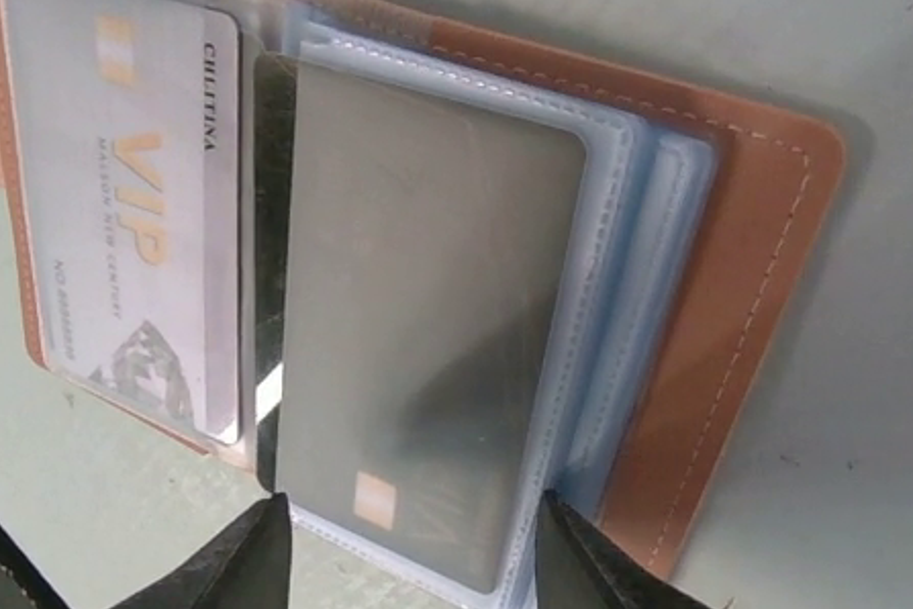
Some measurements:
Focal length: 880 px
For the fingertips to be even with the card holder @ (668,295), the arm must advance 1.2 centimeters.
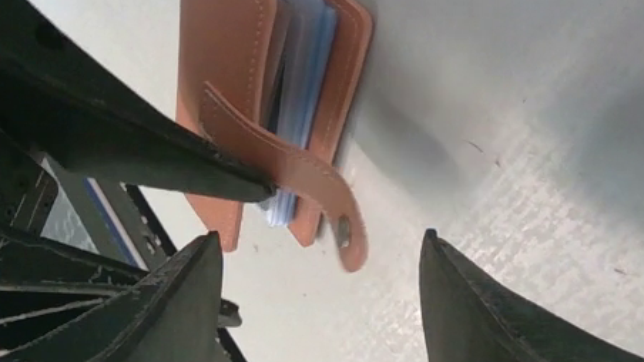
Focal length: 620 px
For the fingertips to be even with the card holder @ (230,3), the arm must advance 7.4 centimeters.
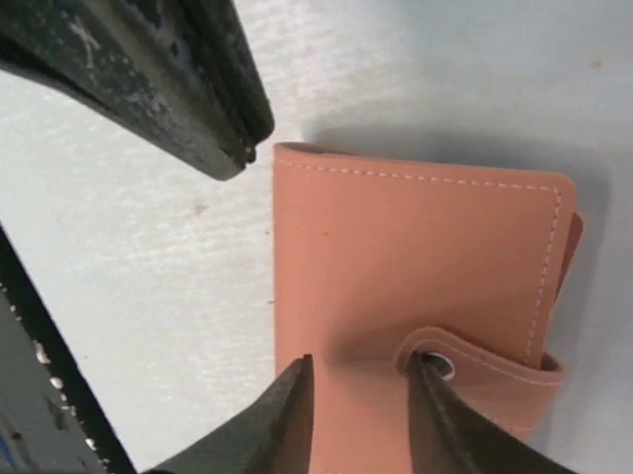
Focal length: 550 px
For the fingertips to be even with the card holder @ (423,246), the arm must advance 1.5 centimeters.
